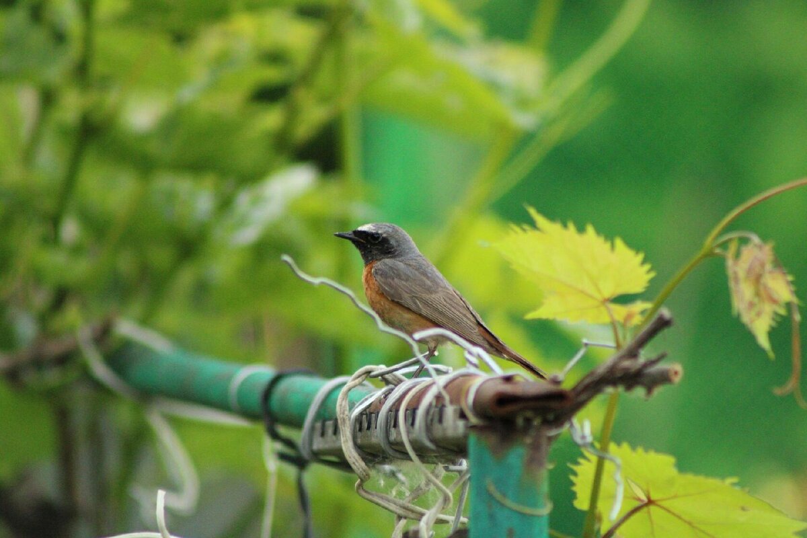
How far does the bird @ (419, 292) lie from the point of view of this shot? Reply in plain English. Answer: Close to 838 mm.
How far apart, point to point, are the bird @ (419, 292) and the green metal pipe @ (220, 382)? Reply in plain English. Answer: It's about 133 mm.
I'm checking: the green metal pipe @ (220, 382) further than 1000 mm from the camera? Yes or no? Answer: No.
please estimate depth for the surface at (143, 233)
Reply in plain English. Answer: I'd say 963 mm.
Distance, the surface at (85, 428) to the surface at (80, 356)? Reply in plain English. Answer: 91 mm
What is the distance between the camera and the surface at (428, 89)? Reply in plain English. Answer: The depth is 1031 mm.
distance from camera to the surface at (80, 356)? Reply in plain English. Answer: That's 1017 mm.
